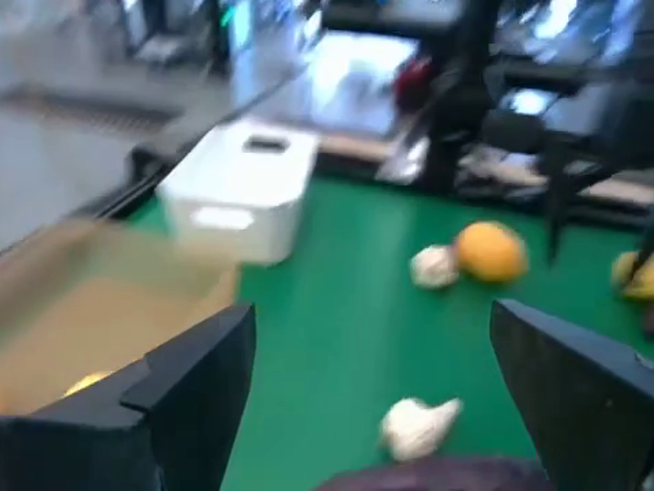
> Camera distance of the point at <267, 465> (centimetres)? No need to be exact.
30 centimetres
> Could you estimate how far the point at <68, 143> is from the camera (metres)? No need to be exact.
2.92 metres
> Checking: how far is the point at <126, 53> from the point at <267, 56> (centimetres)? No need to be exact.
145 centimetres
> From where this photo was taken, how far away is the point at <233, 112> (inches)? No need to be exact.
139 inches
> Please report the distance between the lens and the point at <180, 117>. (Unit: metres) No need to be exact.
3.40 metres
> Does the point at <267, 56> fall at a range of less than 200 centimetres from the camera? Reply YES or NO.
NO
